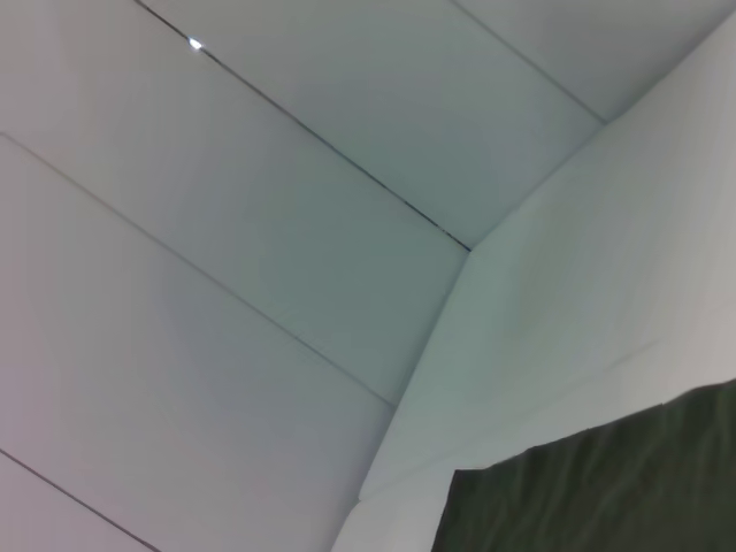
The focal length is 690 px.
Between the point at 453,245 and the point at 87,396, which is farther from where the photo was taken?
the point at 453,245

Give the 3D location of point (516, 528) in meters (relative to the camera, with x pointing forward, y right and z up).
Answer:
(0.577, 0.117, -0.204)

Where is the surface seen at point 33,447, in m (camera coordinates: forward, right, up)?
(0.944, -0.457, -0.225)

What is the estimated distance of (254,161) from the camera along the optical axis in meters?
1.309

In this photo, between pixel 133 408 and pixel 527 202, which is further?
pixel 527 202

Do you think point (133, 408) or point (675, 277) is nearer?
point (675, 277)

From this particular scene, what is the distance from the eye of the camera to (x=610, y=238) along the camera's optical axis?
0.807 meters

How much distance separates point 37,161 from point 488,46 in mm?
743

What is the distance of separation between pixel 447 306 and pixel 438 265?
12.1 cm

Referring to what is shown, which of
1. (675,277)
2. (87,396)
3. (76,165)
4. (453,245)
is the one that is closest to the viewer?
(675,277)

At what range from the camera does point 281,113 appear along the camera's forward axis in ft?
4.508

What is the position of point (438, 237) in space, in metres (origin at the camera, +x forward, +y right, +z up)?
(1.422, 0.131, 0.087)

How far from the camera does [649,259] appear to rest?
2.244ft

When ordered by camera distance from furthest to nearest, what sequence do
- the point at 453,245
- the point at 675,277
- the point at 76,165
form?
the point at 453,245 > the point at 76,165 > the point at 675,277

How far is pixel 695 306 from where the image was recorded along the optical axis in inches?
21.94

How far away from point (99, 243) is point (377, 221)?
51.7 cm

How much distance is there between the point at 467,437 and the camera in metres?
0.824

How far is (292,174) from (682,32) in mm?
699

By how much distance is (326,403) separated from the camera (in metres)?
1.168

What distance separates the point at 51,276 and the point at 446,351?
2.035 ft

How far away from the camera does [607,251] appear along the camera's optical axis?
0.792 m

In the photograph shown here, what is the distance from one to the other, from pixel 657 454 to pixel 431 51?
843 millimetres

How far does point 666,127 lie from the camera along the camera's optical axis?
877 mm
